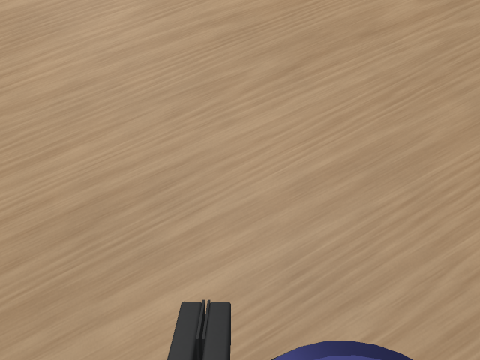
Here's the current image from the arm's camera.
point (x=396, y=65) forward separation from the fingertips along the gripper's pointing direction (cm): 12.2
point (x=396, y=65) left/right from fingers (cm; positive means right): 9.5
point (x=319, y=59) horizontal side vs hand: right
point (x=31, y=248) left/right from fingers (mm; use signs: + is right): -79
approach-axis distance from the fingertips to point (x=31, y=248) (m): 0.048
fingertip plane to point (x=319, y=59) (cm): 12.6
